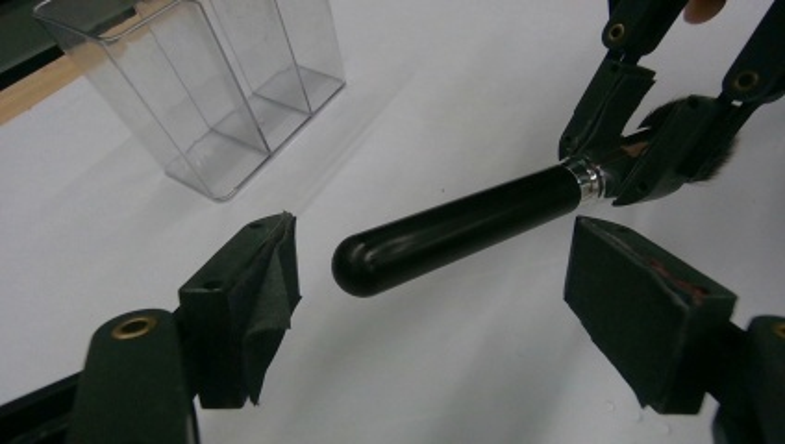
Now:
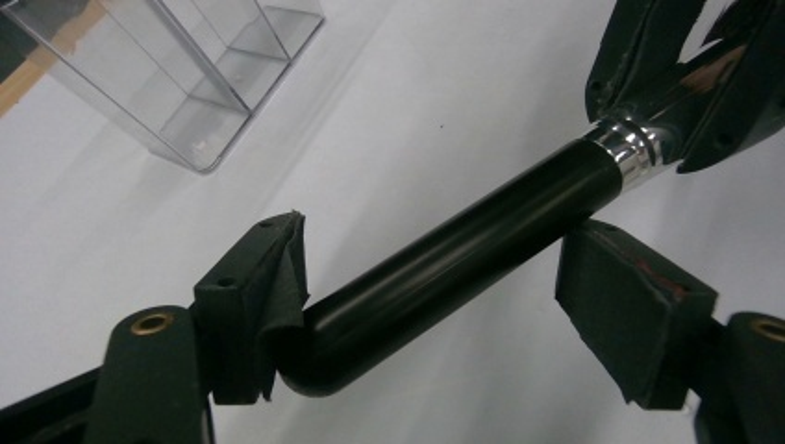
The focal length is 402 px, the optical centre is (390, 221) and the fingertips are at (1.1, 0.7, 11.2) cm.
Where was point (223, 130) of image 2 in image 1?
[241, 165]
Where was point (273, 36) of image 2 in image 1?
[300, 87]
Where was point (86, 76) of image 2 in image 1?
[131, 81]
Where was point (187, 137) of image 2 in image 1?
[208, 165]
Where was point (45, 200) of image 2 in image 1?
[48, 204]
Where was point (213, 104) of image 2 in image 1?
[234, 141]
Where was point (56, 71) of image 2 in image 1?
[97, 73]
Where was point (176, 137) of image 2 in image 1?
[199, 163]
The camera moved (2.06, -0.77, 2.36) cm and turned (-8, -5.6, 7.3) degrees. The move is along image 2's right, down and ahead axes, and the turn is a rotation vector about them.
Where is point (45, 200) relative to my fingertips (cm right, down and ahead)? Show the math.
In image 1: (48, 204)
Lens distortion: small
Without the rotation = (48, 204) rotated by (8, 5.6, -7.3) degrees = (105, 189)
Disparity in x = 105 - 45 = 60 px
Pixels from centre = 105 - 390 = -285 px
Depth = (focal length * move right - pixels from centre * move ahead) / disparity = (402 * 2.06 - (-285) * 2.36) / 60 = (828.12 - (-672.6)) / 60 = 1500.72 / 60 = 25.0 cm
Right of the camera: about -21.7 cm
Down from the camera: about -1.3 cm
Offset = (right, down, depth) - fingertips = (-21.7, -1.3, 25.0) - (1.1, 0.7, 11.2) = (-22.8, -2.0, 13.8) cm
Would the fingertips close on that exact spot? no
